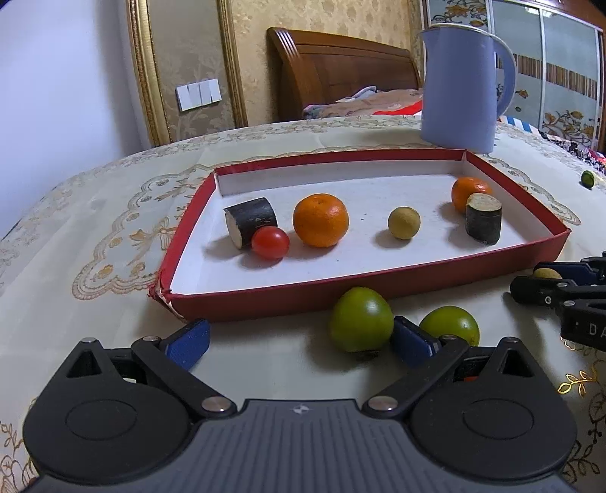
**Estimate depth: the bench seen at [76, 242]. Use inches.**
11.0 inches

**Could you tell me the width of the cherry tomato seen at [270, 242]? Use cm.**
2.8 centimetres

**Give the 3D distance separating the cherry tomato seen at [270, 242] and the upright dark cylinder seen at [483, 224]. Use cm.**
17.3 centimetres

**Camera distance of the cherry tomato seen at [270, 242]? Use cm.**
20.5 centimetres

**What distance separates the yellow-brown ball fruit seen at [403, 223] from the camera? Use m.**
0.210 metres

